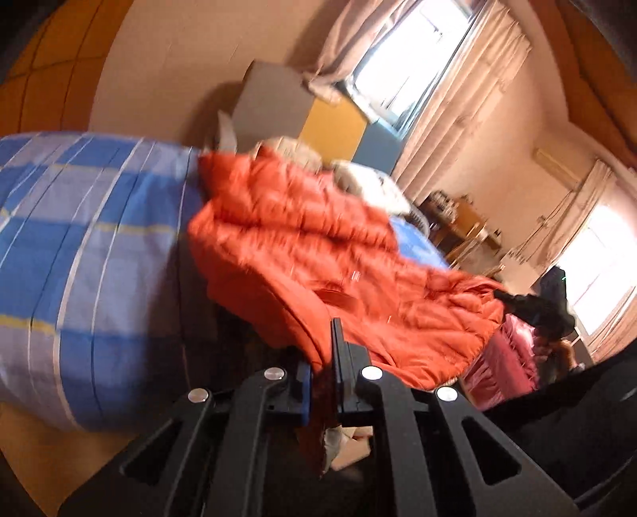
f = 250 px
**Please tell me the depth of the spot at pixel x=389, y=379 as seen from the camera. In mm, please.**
74

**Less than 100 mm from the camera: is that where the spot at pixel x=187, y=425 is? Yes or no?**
yes

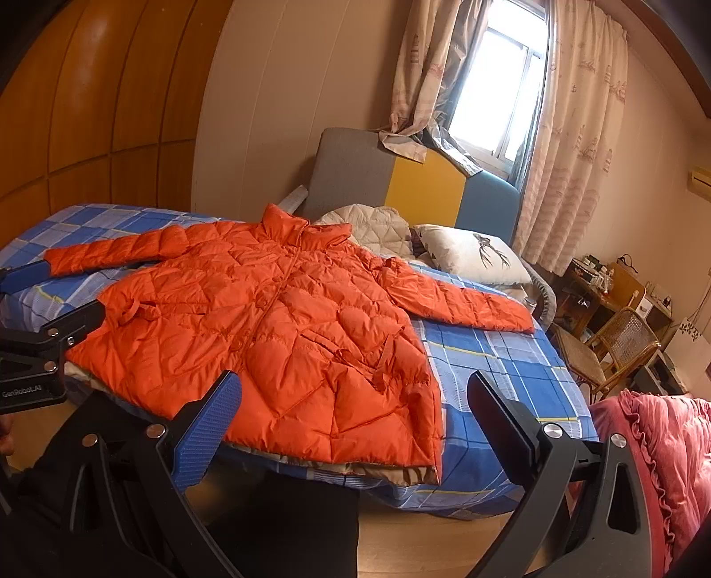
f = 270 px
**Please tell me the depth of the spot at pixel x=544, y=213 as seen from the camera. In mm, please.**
1369

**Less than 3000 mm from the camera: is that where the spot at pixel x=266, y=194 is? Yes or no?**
yes

